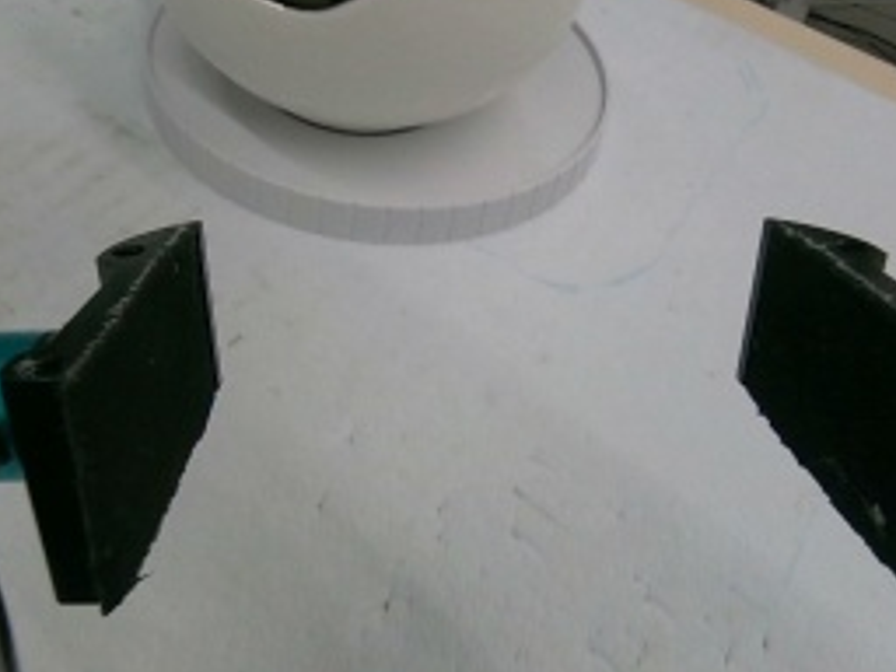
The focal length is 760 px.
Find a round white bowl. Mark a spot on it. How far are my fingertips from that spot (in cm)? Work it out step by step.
Where the fingertips would meet: at (478, 369), depth: about 11.2 cm
Round white bowl: at (376, 64), depth: about 19.4 cm
Ahead = object depth - fingertip depth = 19.4 - 11.2 = 8.2 cm
Right of the fingertips: about -1.9 cm
Down from the fingertips: about -7.2 cm
Distance = sqrt(ahead^2 + right^2 + down^2) = sqrt(8.2^2 + (-1.9)^2 + (-7.2)^2) = 11.1 cm
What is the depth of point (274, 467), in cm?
18.2
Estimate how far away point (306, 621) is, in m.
0.161
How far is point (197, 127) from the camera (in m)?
0.236
